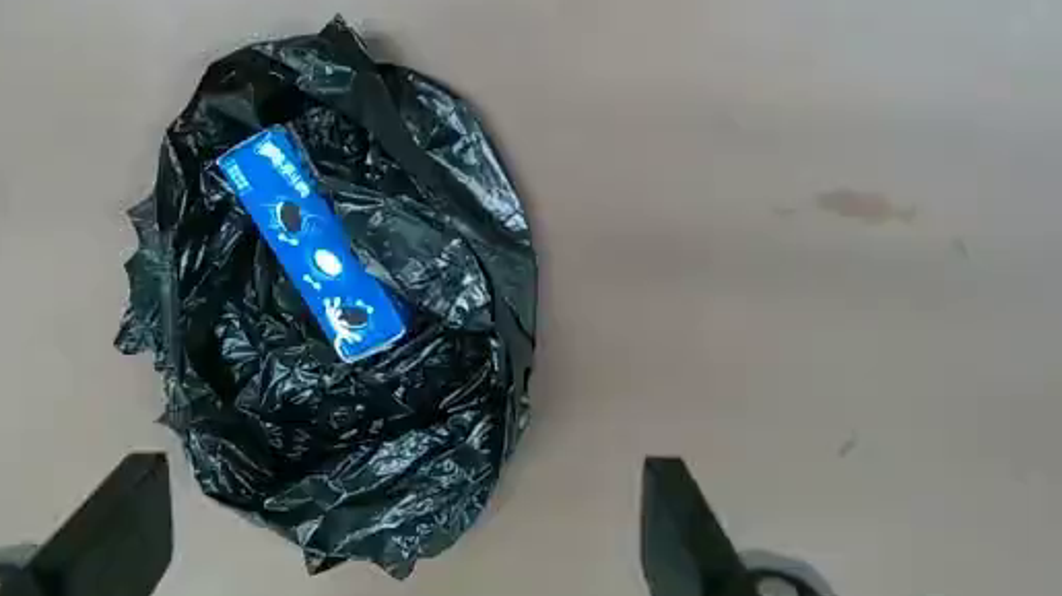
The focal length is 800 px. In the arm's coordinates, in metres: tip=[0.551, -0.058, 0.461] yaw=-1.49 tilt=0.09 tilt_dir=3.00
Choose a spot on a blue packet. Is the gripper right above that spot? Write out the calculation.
Blue packet: at (312, 242)
Spot straight below the gripper: (463, 151)
Offset right in the picture ≈ -0.106 m
Offset up in the picture ≈ -0.061 m
Picture right, in the arm's axes = (cos(yaw), sin(yaw)) = (cos(-1.49), sin(-1.49)) = (0.081, -0.997)
Picture up, in the arm's axes = (-sin(yaw), cos(yaw)) = (0.997, 0.081)
Move = offset right × picture right + offset up × picture up = -0.106 × (0.081, -0.997) + (-0.061) × (0.997, 0.081) = (-0.069, 0.101) m
Target = tip + move = (0.551, -0.058) + (-0.069, 0.101) = (0.482, 0.043) m
Length of the move = √((-0.069)² + 0.101²) = 0.122 m
Lined up (within 0.02 m)? 0.122 ≥ 0.02, so no
